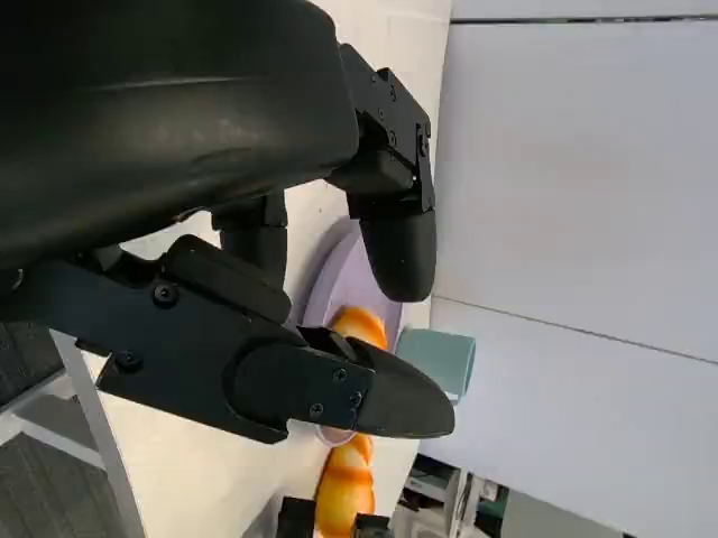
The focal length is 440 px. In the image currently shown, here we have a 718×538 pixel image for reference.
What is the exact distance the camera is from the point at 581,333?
2.164 ft

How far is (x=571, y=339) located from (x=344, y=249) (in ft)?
1.580

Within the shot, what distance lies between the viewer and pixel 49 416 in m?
0.947

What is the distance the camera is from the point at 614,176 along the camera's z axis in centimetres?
55.7

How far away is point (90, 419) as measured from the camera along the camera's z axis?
0.600ft

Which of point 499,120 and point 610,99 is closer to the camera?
point 610,99

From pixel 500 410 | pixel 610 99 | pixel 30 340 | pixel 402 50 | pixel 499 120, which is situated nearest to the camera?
pixel 402 50

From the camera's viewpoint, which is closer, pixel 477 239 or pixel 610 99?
pixel 610 99

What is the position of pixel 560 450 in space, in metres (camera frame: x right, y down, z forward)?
(0.339, 0.313, 0.762)

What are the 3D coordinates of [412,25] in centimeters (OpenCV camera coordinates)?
(5.0, -26.2, 46.6)

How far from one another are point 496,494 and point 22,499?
210.8 centimetres

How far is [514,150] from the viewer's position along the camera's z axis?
1.995 ft

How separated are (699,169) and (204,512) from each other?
1.992 ft

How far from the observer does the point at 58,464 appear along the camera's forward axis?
1.035 m

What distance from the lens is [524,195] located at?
624 millimetres

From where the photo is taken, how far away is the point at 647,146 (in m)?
0.527

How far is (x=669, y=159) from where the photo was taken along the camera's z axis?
521 millimetres

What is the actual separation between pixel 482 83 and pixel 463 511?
1.941 meters

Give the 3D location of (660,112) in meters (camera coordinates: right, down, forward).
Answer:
(0.343, -0.185, 0.508)

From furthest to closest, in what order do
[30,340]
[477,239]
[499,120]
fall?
[30,340], [477,239], [499,120]

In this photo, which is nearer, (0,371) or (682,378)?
(682,378)

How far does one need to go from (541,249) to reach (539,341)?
0.157m

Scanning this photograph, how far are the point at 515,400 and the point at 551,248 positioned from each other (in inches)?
11.59
